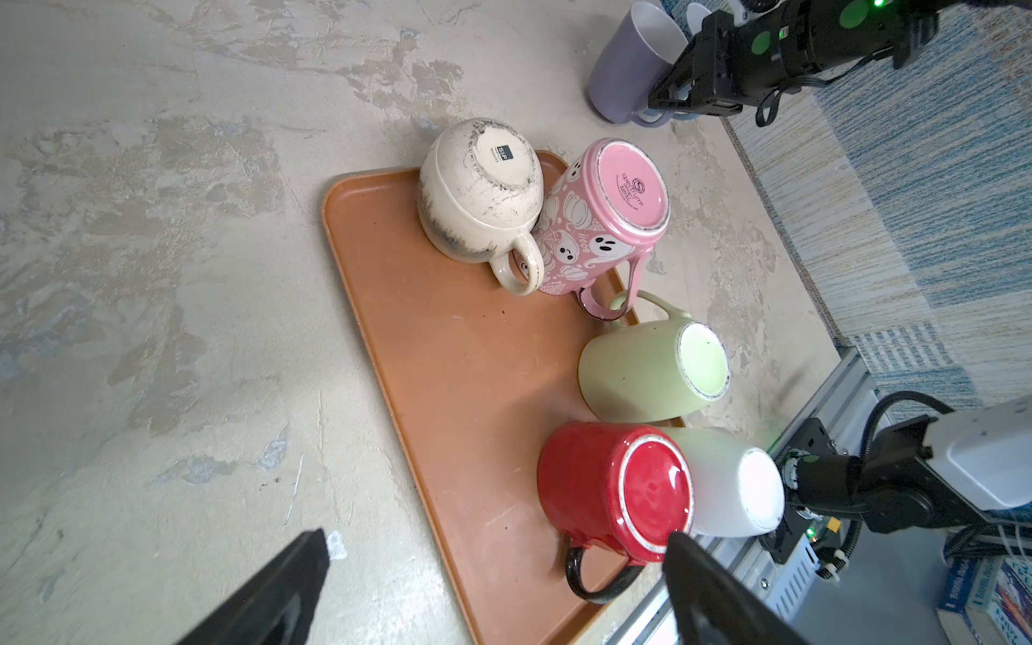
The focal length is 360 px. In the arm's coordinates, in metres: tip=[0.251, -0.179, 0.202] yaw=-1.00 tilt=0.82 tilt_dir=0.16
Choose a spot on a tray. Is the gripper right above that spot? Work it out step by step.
Tray: at (474, 352)
Where the gripper would land: (388, 455)
Error right in the image ≈ 0.067 m
Error up in the image ≈ 0.075 m
Image right, in the arm's axes = (cos(yaw), sin(yaw)) = (cos(-1.00), sin(-1.00)) = (0.540, -0.841)
Image up, in the arm's axes = (-sin(yaw), cos(yaw)) = (0.841, 0.540)
Move = error right × image right + error up × image up = 0.067 × (0.540, -0.841) + 0.075 × (0.841, 0.540) = (0.099, -0.016) m
Goal = tip + move = (0.251, -0.179) + (0.099, -0.016) = (0.350, -0.195) m
Distance to move = √(0.099² + (-0.016)²) = 0.100 m
Lined up (within 0.02 m)? 0.100 ≥ 0.02, so no
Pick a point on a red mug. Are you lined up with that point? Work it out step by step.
Red mug: at (614, 478)
Where the gripper would land: (388, 455)
Error right in the image ≈ 0.134 m
Error up in the image ≈ -0.012 m
Image right, in the arm's axes = (cos(yaw), sin(yaw)) = (cos(-1.00), sin(-1.00)) = (0.540, -0.841)
Image up, in the arm's axes = (-sin(yaw), cos(yaw)) = (0.841, 0.540)
Move = error right × image right + error up × image up = 0.134 × (0.540, -0.841) + (-0.012) × (0.841, 0.540) = (0.062, -0.119) m
Goal = tip + move = (0.251, -0.179) + (0.062, -0.119) = (0.313, -0.298) m
Distance to move = √(0.062² + (-0.119)²) = 0.134 m
Lined up (within 0.02 m)? 0.134 ≥ 0.02, so no
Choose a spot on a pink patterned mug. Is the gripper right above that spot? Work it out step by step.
Pink patterned mug: at (603, 218)
Where the gripper would land: (388, 455)
Error right in the image ≈ 0.123 m
Error up in the image ≈ 0.151 m
Image right, in the arm's axes = (cos(yaw), sin(yaw)) = (cos(-1.00), sin(-1.00)) = (0.540, -0.841)
Image up, in the arm's axes = (-sin(yaw), cos(yaw)) = (0.841, 0.540)
Move = error right × image right + error up × image up = 0.123 × (0.540, -0.841) + 0.151 × (0.841, 0.540) = (0.193, -0.022) m
Goal = tip + move = (0.251, -0.179) + (0.193, -0.022) = (0.444, -0.201) m
Distance to move = √(0.193² + (-0.022)²) = 0.194 m
Lined up (within 0.02 m)? 0.194 ≥ 0.02, so no
